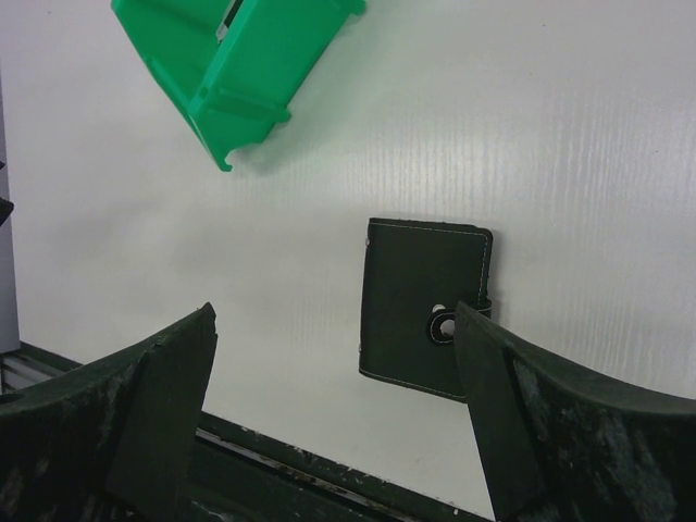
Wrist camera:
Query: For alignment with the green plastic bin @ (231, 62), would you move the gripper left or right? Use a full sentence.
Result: With respect to the fingers, the green plastic bin @ (231, 62) is located on the left.
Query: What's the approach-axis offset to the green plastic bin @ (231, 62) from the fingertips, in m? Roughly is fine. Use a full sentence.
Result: Projected onto the approach axis, the distance from the fingertips to the green plastic bin @ (231, 62) comes to 0.16 metres.
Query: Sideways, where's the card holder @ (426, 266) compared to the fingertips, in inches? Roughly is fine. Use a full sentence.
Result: The left/right displacement of the card holder @ (426, 266) relative to the tool tip is 2 inches to the right.
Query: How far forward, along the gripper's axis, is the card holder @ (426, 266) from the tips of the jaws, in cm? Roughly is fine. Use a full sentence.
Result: The gripper's remaining advance to be level with the card holder @ (426, 266) is 8 centimetres.
